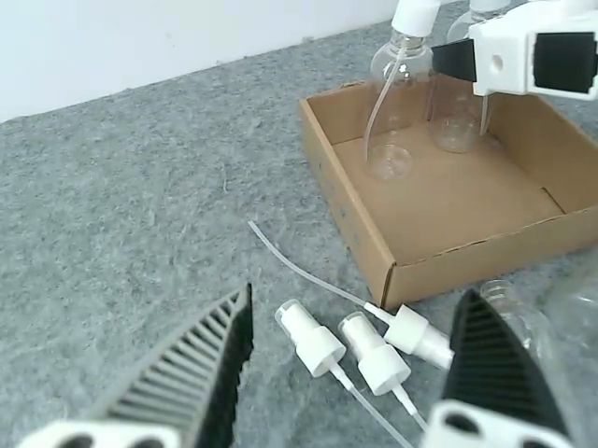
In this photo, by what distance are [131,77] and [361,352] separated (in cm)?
42.1

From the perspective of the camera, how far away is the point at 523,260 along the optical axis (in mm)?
276

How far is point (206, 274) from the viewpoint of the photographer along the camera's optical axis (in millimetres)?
306

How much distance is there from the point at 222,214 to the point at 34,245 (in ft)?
0.496

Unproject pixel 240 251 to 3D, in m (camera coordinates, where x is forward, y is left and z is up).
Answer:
(0.316, 0.044, -0.018)

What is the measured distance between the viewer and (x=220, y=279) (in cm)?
30.3

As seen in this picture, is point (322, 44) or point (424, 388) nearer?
point (424, 388)

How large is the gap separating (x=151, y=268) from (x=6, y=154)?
23.3cm

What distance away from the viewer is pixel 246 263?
309 millimetres

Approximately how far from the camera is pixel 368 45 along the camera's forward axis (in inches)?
19.28

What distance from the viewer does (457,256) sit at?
245 mm

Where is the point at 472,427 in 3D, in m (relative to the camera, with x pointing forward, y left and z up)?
(0.081, -0.033, -0.038)

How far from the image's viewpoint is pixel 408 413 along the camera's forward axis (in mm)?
233

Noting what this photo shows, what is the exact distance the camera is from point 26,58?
44.7cm

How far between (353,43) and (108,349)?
412 mm

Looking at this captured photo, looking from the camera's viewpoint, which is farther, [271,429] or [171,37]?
[171,37]

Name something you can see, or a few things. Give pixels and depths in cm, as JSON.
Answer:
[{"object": "box", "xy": [467, 253], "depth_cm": 24.6}]

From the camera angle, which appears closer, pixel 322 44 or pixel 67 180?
pixel 67 180
